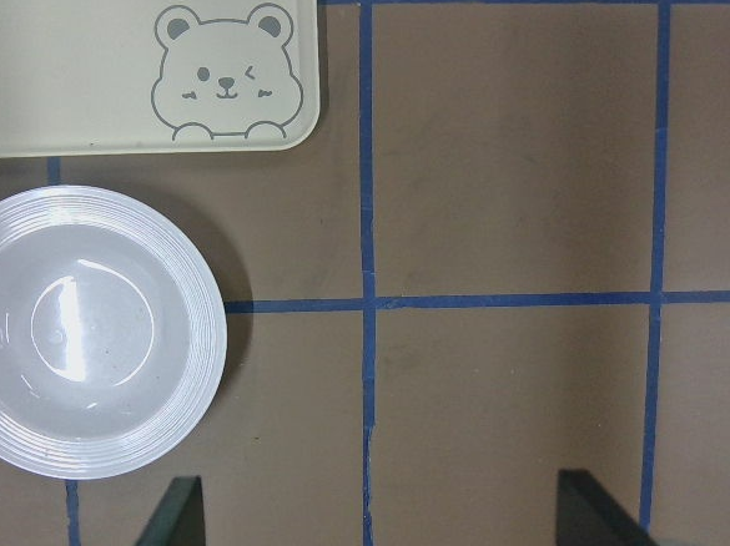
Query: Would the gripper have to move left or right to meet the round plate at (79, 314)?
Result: Left
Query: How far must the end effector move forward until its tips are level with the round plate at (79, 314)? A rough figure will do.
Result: ~0.29 m
